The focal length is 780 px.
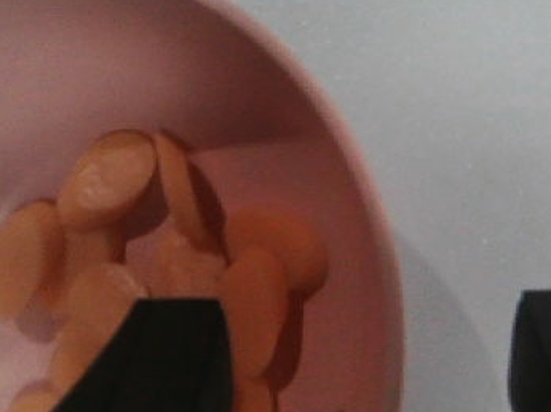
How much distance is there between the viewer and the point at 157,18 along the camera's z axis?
0.164 metres

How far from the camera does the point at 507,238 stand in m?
0.186

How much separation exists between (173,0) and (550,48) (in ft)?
0.304

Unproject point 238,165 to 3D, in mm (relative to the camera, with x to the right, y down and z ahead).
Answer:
(-9, -10, 186)

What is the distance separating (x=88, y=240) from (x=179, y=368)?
4.14 inches

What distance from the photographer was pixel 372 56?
0.194 m

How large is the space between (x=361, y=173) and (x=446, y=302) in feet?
0.157

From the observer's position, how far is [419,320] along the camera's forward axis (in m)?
0.190

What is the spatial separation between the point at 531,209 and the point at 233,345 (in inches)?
3.01

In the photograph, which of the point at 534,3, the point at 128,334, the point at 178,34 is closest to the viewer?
the point at 128,334

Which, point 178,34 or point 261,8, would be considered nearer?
point 178,34

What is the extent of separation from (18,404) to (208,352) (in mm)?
109

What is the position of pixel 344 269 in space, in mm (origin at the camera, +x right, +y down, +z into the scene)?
(15, 14, 170)

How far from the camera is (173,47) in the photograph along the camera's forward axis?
172 millimetres

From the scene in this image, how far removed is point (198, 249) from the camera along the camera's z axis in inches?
7.58

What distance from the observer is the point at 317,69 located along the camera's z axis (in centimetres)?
19.6

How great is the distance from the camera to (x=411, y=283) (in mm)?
191

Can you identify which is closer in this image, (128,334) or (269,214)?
(128,334)

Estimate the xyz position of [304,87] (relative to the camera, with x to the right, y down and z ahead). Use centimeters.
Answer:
(0.6, -2.4, 15.8)

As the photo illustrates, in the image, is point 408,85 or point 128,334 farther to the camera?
point 408,85

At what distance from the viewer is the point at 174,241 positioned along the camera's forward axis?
0.195m

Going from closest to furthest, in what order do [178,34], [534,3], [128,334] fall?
[128,334] < [178,34] < [534,3]
